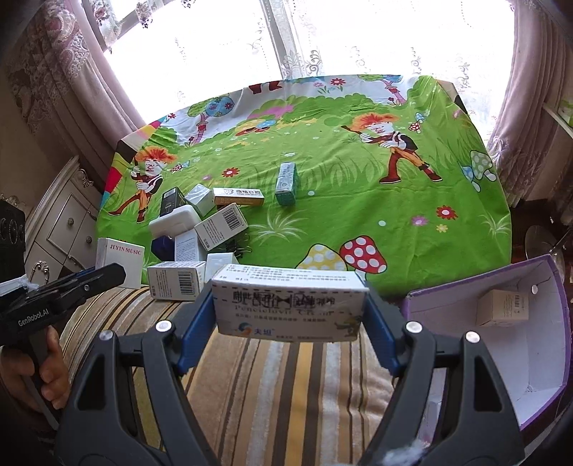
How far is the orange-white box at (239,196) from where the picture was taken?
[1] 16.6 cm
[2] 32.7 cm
2
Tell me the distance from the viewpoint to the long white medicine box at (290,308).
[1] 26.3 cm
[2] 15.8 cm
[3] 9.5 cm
3
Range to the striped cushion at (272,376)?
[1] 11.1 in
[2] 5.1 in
2
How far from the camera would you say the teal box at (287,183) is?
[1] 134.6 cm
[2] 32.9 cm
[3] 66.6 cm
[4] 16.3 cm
2
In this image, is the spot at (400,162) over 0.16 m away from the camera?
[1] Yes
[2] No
1
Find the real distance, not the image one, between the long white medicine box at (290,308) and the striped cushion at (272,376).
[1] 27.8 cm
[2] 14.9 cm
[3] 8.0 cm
3
